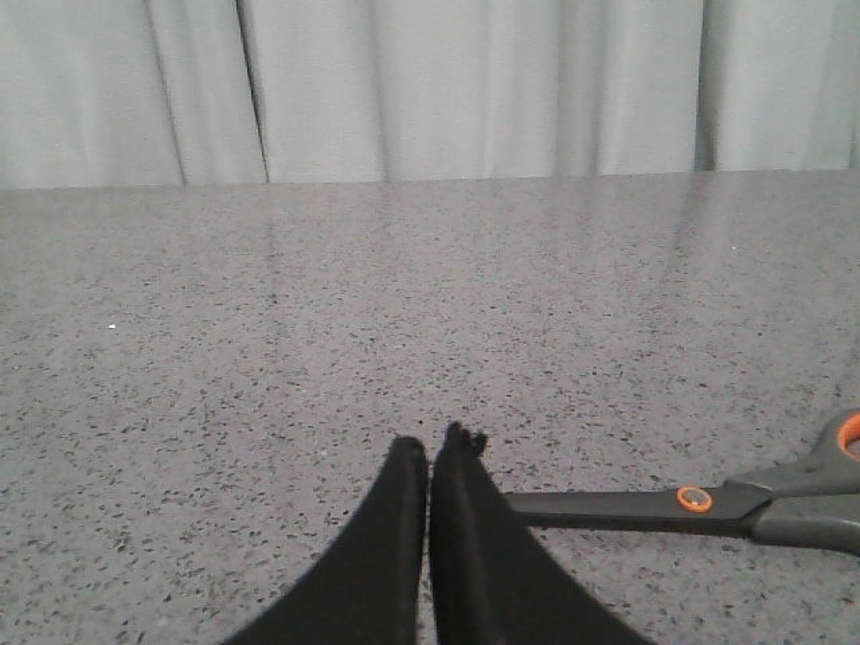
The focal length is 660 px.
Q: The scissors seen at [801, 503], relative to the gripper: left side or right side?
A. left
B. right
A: B
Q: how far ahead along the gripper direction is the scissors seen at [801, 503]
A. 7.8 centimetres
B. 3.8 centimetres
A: A
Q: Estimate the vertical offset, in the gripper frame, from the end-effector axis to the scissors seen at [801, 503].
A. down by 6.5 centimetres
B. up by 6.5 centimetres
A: A
